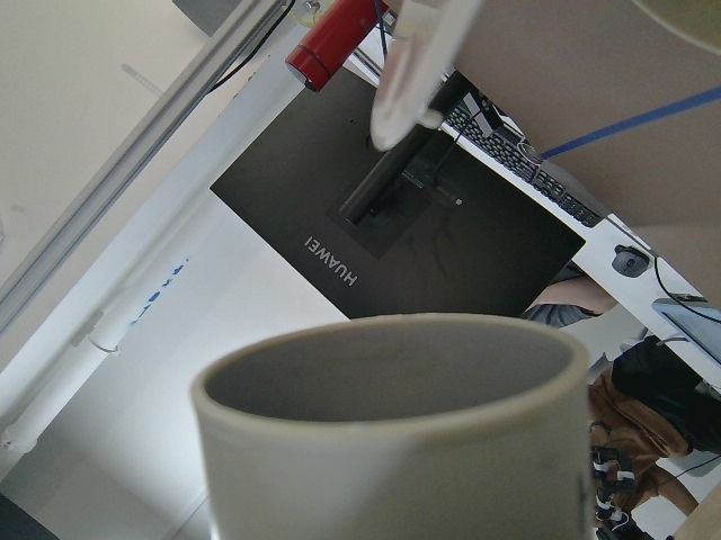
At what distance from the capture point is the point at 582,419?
0.10 meters

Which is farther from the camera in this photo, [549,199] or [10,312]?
[549,199]

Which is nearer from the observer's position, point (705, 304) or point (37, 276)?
point (37, 276)

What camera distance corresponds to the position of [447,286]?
76.5 centimetres

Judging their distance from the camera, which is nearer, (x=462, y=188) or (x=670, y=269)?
(x=462, y=188)

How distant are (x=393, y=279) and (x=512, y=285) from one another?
6.76 inches

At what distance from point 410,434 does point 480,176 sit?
75.5 centimetres

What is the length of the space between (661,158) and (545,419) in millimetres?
500

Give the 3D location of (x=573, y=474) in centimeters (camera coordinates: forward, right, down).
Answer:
(9.5, 3.9, 3.8)

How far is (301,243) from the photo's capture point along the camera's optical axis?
0.83 m

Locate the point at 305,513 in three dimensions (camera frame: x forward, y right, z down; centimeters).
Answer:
(7.9, -0.9, 3.7)

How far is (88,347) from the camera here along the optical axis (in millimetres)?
2113

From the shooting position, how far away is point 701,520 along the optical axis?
1.44m

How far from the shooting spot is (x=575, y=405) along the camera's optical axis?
0.10 meters

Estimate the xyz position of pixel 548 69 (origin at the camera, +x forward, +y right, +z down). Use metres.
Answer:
(0.511, 0.183, -0.196)

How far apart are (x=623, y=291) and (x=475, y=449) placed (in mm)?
1381

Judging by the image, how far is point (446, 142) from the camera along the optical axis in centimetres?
81.9

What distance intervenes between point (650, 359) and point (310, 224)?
1470 mm

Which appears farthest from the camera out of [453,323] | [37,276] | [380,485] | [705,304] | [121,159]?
[705,304]

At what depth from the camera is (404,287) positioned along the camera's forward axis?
77.7 cm

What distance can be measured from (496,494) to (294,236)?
0.77m

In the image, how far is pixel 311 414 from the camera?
14.9 cm

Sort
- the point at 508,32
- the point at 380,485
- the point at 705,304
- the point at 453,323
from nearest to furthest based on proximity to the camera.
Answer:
the point at 380,485 < the point at 453,323 < the point at 508,32 < the point at 705,304
